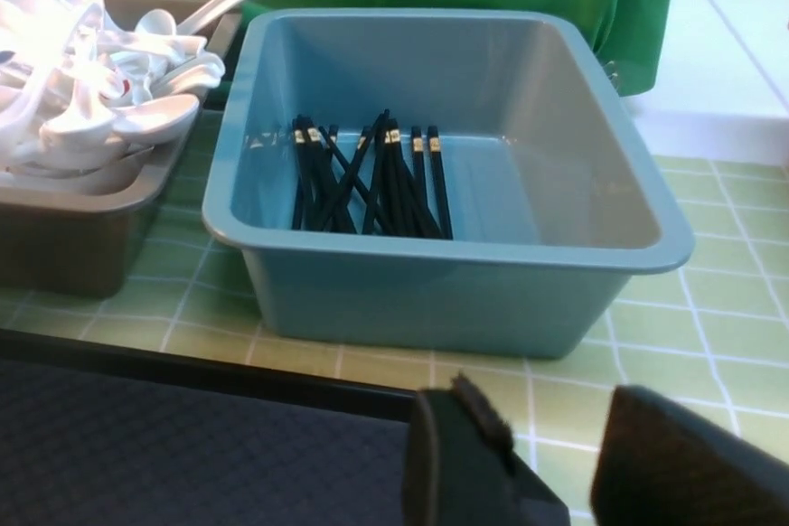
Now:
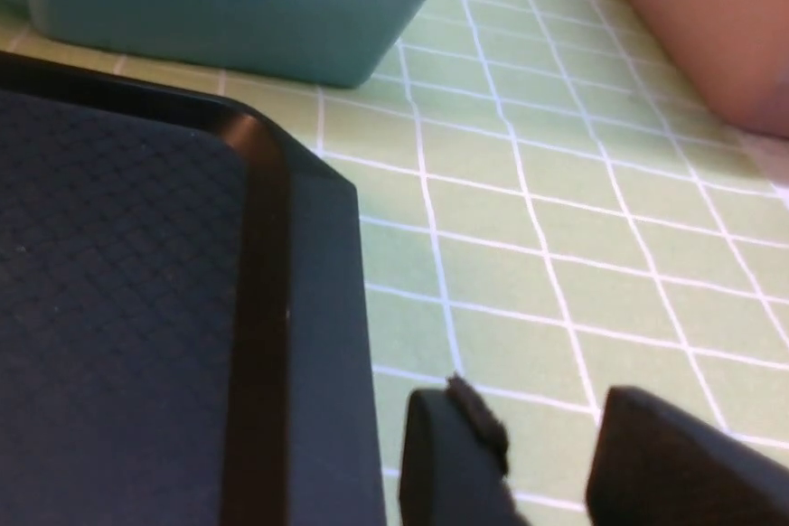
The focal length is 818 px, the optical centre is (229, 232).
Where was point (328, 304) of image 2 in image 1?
out of view
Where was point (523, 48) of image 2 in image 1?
[736, 288]
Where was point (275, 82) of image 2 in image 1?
[482, 362]
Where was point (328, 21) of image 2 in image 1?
[526, 314]
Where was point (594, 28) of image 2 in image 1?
out of view
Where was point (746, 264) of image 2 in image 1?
out of view
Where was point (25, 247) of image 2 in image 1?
out of view
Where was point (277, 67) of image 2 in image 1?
[482, 346]
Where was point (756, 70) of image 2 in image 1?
out of view
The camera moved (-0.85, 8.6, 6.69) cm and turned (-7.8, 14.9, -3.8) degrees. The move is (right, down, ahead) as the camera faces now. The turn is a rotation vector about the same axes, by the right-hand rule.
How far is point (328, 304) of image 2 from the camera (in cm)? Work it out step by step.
Same point in image 1: out of view, so can't triangulate
Depth: about 26.5 cm
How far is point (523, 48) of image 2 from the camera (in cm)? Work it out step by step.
Same point in image 1: (736, 288)
Lens distortion: small
Corrected for the turn = (736, 288) rotated by (7.8, -14.9, 3.8) degrees = (476, 199)
Parallax in y = 199 - 48 = 151 px
Pixels from centre = 199 - 232 = -33 px
Depth = (focal length * move down - pixels from centre * move ahead) / parallax = (818 * 8.6 - (-33) * 6.69) / 151 = (7034.8 - (-220.77)) / 151 = 7255.57 / 151 = 48.1 cm
